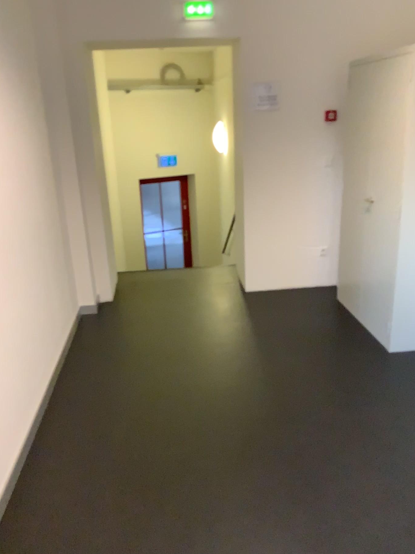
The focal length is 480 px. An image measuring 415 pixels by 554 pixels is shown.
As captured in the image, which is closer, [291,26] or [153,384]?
[153,384]

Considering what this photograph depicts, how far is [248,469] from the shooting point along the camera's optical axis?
2237 mm

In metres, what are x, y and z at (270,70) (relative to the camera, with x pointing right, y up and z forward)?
(0.51, 1.67, 3.87)

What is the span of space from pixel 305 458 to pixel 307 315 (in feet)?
5.65

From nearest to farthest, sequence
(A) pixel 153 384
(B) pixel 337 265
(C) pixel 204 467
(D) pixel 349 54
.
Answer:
(C) pixel 204 467 → (A) pixel 153 384 → (D) pixel 349 54 → (B) pixel 337 265

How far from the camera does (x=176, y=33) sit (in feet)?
12.2

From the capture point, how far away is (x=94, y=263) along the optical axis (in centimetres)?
412

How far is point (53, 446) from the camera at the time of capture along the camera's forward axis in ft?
7.96

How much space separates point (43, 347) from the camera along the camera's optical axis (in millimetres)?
2851

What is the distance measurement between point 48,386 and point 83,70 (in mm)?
2448

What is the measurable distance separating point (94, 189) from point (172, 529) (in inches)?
116

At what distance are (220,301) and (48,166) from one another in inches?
72.3

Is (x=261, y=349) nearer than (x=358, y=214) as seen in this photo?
Yes

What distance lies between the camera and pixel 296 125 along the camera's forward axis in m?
4.04

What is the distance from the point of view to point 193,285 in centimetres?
475

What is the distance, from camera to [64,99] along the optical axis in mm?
3661

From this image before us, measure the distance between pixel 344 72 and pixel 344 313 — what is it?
1977 mm

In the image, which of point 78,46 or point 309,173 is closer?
point 78,46

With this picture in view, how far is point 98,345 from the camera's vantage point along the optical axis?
3.51m

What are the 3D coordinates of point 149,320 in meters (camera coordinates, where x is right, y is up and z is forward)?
(-0.47, -0.35, 3.92)

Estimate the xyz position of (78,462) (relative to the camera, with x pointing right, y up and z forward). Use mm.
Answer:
(-620, -891, 2312)

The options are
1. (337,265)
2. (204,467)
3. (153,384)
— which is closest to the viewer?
(204,467)

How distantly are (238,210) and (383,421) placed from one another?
2.31 m
